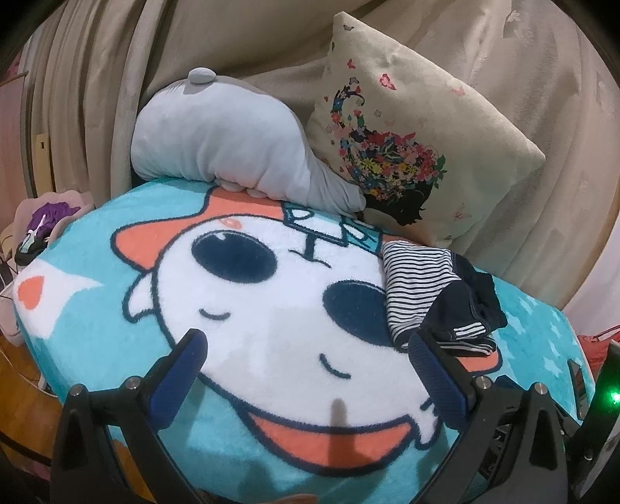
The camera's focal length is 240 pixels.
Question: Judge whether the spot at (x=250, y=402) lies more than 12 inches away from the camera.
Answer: nope

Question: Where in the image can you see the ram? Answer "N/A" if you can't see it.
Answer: N/A

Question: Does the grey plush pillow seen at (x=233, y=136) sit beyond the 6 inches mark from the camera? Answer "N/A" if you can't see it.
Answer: yep

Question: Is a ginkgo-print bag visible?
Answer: nope

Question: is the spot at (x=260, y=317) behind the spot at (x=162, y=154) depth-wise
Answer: nope

